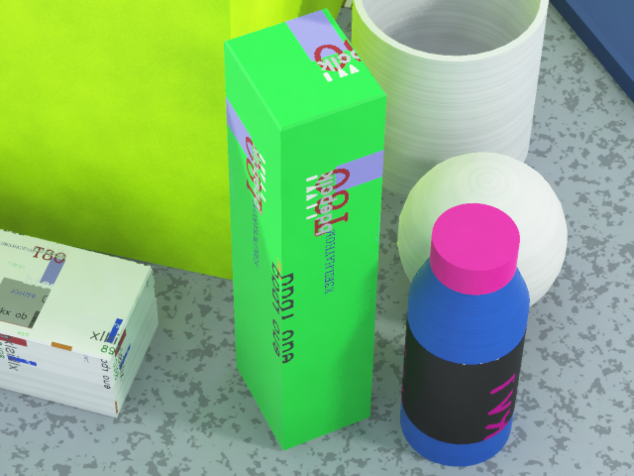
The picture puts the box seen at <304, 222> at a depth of 25.4 inches.
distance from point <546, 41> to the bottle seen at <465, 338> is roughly 9.6 inches
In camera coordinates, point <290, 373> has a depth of 27.7 inches.
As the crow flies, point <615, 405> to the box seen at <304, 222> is 7.0 inches.
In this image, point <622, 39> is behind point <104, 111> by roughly 5.7 inches.
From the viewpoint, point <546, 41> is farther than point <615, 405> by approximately 5.0 inches.
